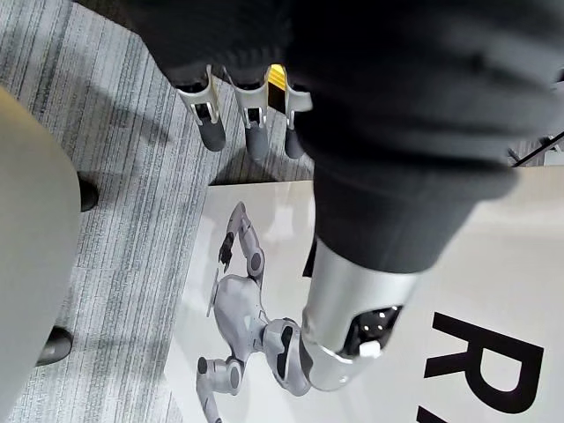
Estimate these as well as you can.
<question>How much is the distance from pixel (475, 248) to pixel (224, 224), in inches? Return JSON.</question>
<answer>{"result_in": 16.7}</answer>
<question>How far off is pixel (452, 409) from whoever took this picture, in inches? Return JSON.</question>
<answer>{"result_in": 7.0}</answer>
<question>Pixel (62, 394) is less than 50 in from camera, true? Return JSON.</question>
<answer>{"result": true}</answer>
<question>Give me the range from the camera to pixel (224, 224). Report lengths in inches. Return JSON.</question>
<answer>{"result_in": 20.7}</answer>
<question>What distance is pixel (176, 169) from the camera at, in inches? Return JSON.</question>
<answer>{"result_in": 24.9}</answer>
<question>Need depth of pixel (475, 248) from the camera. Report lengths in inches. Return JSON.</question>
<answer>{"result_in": 7.5}</answer>
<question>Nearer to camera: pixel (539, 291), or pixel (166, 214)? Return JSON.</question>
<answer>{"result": "pixel (539, 291)"}</answer>
